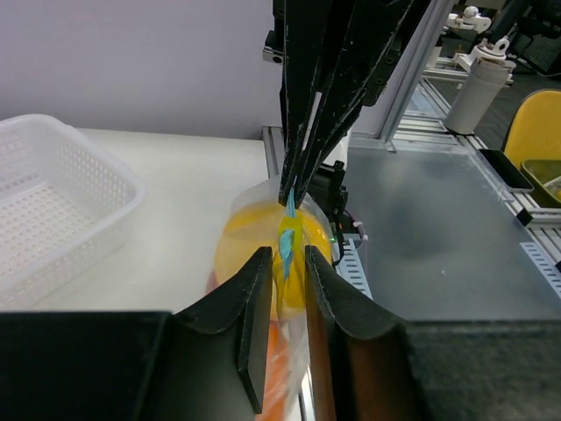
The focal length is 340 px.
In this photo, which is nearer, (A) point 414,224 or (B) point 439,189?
(A) point 414,224

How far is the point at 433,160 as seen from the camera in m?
0.814

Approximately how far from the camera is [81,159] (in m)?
0.496

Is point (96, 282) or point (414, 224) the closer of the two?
point (96, 282)

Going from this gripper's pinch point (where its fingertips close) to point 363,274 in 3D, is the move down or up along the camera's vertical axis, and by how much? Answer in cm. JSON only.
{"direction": "down", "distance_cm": 8.1}

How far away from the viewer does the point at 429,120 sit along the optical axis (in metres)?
0.953

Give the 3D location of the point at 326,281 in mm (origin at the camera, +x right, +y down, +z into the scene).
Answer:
(12, 21, 100)

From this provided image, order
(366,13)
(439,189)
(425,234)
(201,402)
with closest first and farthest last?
(201,402) → (366,13) → (425,234) → (439,189)

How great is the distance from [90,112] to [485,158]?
91.1 centimetres

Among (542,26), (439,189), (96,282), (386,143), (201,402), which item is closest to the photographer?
(201,402)

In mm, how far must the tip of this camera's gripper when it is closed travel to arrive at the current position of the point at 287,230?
31

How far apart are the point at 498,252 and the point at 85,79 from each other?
84.5 cm

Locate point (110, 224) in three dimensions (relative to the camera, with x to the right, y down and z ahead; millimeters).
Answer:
(-205, 15, 401)

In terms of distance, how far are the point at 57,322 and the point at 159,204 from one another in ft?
1.855

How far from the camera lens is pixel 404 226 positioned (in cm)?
63.4

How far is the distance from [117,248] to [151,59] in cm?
37.2

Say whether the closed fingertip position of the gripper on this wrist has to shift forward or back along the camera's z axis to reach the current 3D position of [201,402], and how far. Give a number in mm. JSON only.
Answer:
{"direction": "back", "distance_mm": 104}

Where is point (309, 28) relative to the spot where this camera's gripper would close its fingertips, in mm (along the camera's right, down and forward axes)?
(10, -99, 0)

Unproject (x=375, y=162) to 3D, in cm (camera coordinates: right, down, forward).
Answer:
(20.3, -10.8, 76.5)

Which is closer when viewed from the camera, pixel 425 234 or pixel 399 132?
pixel 425 234

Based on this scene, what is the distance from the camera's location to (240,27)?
24.45 inches

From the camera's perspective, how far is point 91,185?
1.656 feet

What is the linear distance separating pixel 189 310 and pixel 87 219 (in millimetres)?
517

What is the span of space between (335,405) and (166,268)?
0.461 meters

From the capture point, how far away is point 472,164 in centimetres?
83.4

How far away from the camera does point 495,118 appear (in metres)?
2.829

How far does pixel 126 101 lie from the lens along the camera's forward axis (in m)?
0.690
